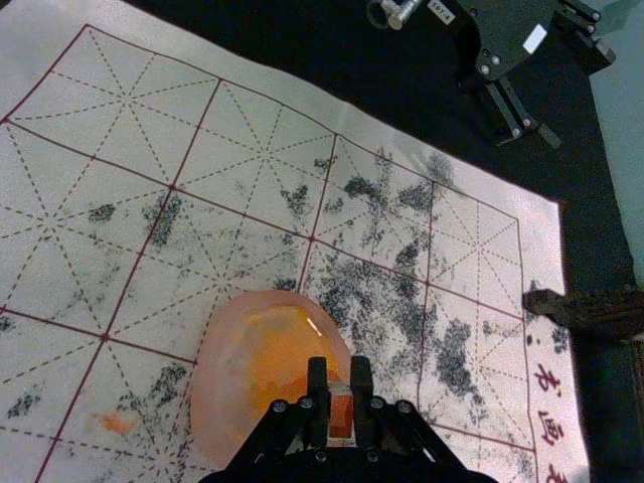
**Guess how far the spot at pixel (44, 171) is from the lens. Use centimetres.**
roughly 22.9 centimetres

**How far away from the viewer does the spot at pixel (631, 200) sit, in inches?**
roughly 17.4 inches

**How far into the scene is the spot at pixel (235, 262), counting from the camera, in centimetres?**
roughly 25.3 centimetres

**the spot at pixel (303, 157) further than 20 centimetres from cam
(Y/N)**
Y

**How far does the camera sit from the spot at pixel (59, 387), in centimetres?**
roughly 19.4 centimetres

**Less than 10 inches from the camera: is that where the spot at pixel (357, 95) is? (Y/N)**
N

